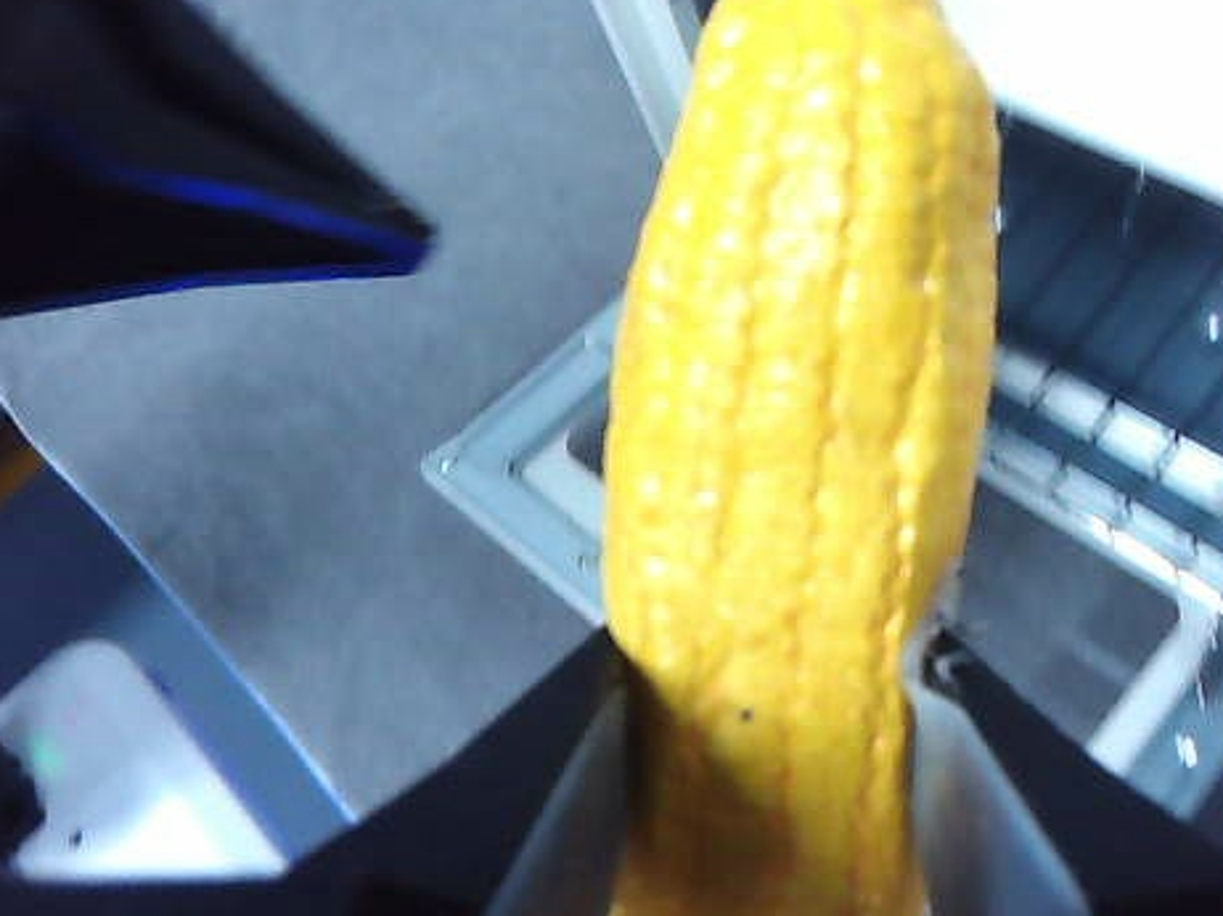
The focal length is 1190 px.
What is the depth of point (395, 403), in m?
0.556
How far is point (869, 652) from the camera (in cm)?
11.3
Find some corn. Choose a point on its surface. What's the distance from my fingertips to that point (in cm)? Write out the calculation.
Where the fingertips would meet: at (774, 655), depth ≈ 13.4 cm
Corn: at (798, 483), depth ≈ 11.0 cm
Ahead = object depth − fingertip depth = 11.0 − 13.4 = -2.4 cm
Right of the fingertips ≈ 0.2 cm
Down from the fingertips ≈ -2.1 cm
Total distance = √(ahead² + right² + down²) = √((-2.4)² + 0.2² + (-2.1)²) = 3.2 cm
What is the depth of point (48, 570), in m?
1.620
